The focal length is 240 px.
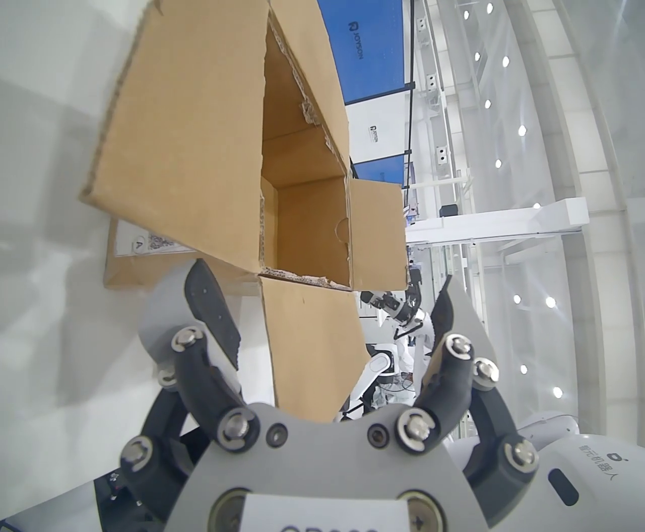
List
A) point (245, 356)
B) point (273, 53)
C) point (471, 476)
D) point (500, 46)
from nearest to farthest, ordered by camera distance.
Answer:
1. point (471, 476)
2. point (273, 53)
3. point (245, 356)
4. point (500, 46)

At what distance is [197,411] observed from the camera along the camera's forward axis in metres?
0.065

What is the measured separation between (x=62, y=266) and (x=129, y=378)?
0.117 m

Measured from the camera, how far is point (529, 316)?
521.0 cm

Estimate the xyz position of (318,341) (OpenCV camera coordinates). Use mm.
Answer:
(-9, 71, 227)

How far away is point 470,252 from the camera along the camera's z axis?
21.050ft

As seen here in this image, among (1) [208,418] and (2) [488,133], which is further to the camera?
(2) [488,133]

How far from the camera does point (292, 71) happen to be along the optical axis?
250 millimetres

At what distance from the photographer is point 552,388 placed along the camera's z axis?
4.660m

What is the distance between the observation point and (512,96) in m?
4.759

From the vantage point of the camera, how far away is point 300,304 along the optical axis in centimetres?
20.6

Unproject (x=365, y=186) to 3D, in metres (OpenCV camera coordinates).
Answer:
(0.075, -0.160, 0.481)

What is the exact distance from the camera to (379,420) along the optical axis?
0.061 metres

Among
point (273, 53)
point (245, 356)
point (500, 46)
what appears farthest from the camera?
point (500, 46)

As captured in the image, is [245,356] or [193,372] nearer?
[193,372]

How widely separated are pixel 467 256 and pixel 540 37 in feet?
15.722

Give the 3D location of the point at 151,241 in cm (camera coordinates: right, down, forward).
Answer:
(-14.6, -2.1, 19.4)

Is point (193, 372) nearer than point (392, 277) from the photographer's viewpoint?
Yes

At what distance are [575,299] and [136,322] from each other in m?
6.300

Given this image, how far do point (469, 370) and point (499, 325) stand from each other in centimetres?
728.6

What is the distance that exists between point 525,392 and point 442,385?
740.5cm

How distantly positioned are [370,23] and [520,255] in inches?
221.14

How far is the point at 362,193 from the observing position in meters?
0.477
